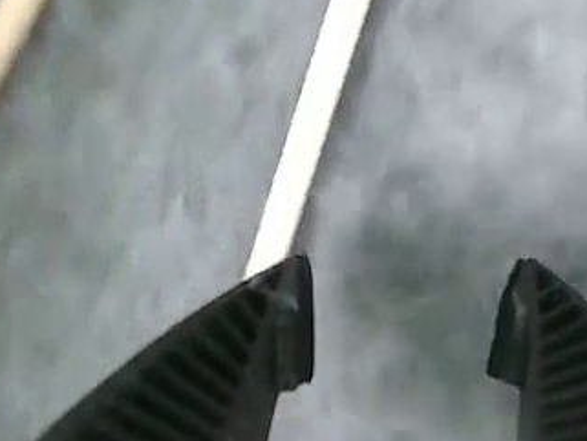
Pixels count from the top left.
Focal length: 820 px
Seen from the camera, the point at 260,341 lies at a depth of 11.1 centimetres.
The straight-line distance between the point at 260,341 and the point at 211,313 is 0.8 centimetres.
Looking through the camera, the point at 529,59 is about 12.5 centimetres away.
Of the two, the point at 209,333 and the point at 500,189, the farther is the point at 500,189.
